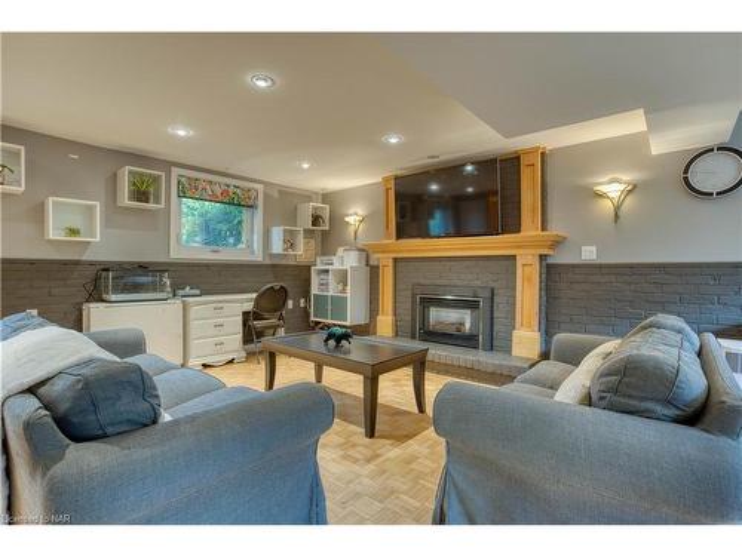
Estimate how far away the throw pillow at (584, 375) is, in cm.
134.9
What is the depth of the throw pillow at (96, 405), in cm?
92.5
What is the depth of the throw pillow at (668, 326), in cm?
167.6
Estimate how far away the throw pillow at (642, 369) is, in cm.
105.3
